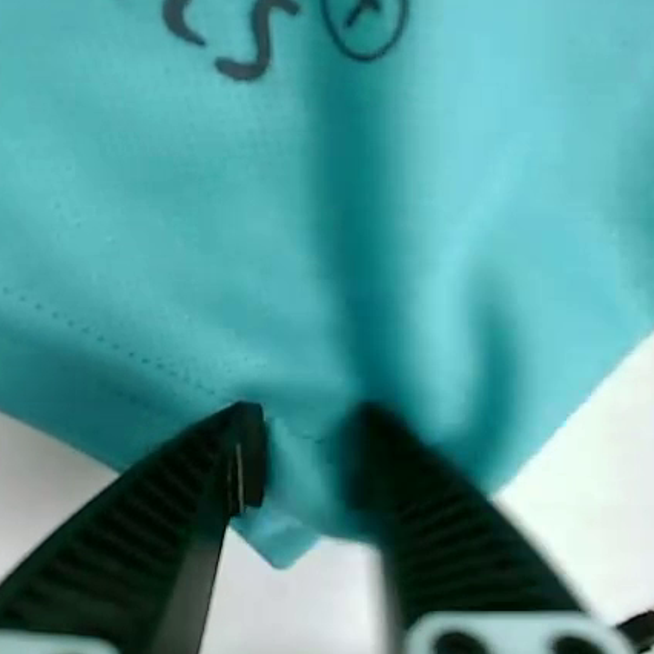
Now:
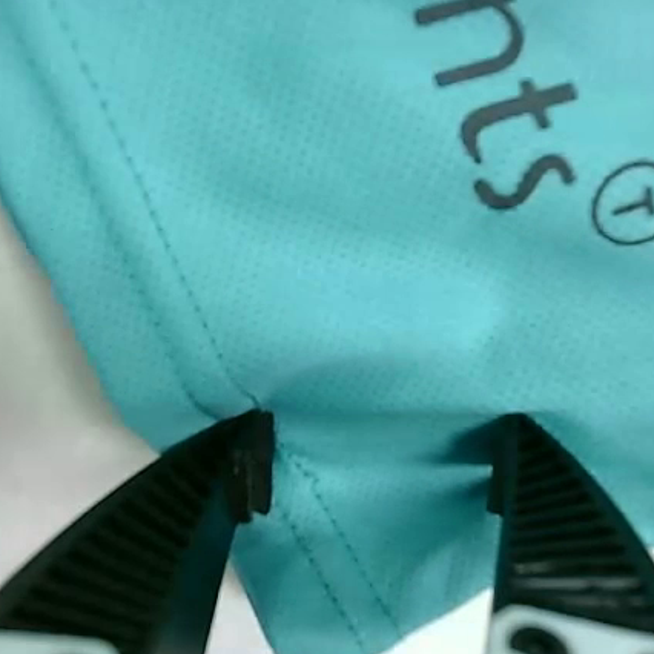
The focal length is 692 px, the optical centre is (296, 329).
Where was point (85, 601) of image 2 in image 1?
on the gripper
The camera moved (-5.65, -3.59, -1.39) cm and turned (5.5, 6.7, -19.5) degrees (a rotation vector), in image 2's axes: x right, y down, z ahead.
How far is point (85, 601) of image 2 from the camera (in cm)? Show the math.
In image 1: it moves with the camera, so can't triangulate
Estimated depth ~ 8.1 cm
